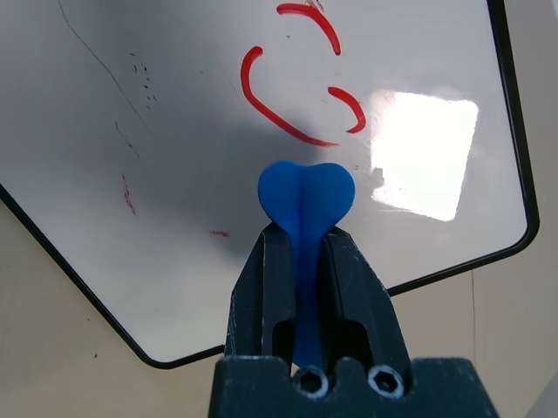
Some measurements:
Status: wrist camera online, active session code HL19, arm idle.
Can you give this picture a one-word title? Whiteboard
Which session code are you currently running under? The active session code is HL19.
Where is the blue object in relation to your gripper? Between the gripper's black fingers
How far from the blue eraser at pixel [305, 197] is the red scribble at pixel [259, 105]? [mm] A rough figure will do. 58
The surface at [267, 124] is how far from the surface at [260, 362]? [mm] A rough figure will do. 110
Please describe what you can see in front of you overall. I see a white board with a black edge, marked with curved red strokes and a few smaller smudges and dark marks. A blue object is held between my black gripper fingers in front of it. A bright patch of light reflects off the board, and a beige surface shows around it.
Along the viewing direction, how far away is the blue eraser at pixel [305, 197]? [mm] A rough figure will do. 109
